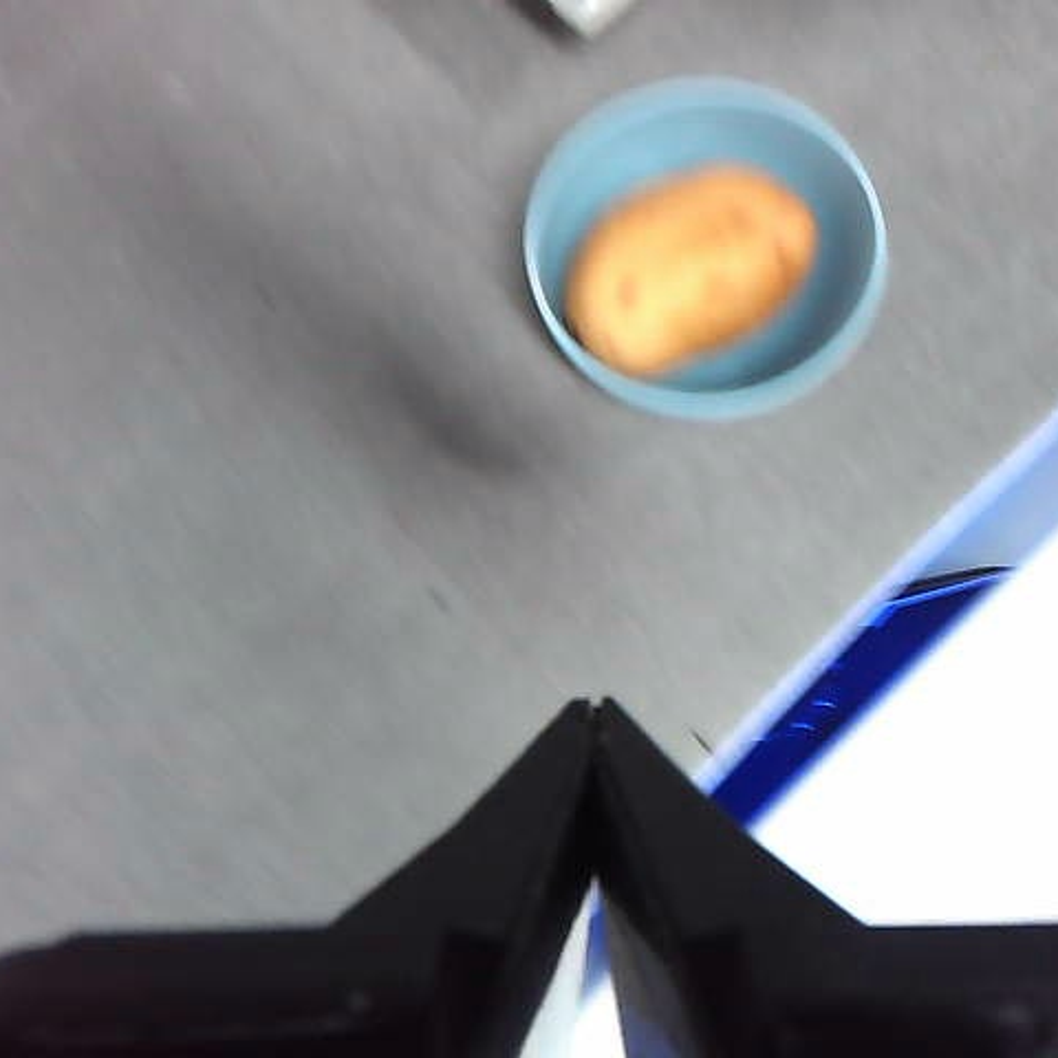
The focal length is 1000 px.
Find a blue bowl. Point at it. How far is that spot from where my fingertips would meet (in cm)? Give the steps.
Where the fingertips would meet: pixel (599, 770), depth ≈ 12.3 cm
Blue bowl: pixel (655, 131), depth ≈ 35.8 cm
Ahead = object depth - fingertip depth = 35.8 - 12.3 = 23.5 cm
Right of the fingertips ≈ 2.2 cm
Down from the fingertips ≈ -17.2 cm
Straight-line distance = √(ahead² + right² + down²) = √(23.5² + 2.2² + (-17.2)²) = 29.2 cm
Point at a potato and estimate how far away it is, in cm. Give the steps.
Position in the image: (704, 252)
Edges: (568, 320), (808, 209)
Size in pixels = √((808 - 568)² + (320 - 209)²) = 264 px
True size ≈ 9.5 cm
Depth = focal length × true size / size in pixels = 1000 × 9.5 / 264 = 36.0 cm
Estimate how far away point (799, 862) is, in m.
0.35
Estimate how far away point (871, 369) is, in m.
0.39
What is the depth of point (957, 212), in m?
0.40
